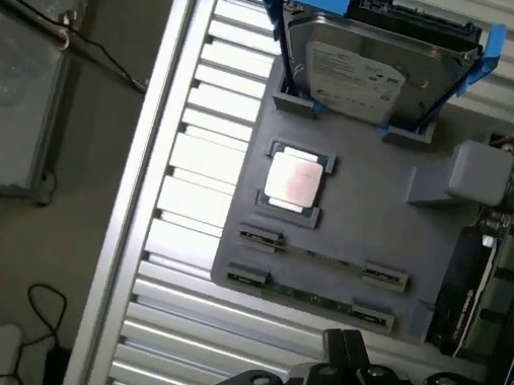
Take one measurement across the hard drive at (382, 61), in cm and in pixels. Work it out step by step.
Physical size ≈ 10.2 cm
Endpoints: (284, 31), (459, 85)
Size in the image = √((459 − 284)² + (85 − 31)²) = 183 px
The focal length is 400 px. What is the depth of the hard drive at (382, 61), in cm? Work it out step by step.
Distance from the camera = focal length × physical size ÷ size in the image = 400 × 10.2 ÷ 183 = 22.3 cm
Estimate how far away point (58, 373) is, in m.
1.212
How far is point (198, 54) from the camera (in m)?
0.347
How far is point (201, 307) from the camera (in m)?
0.356
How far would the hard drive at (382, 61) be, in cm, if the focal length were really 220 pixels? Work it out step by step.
Distance from the camera = focal length × physical size ÷ size in the image = 220 × 10.2 ÷ 183 = 12.3 cm
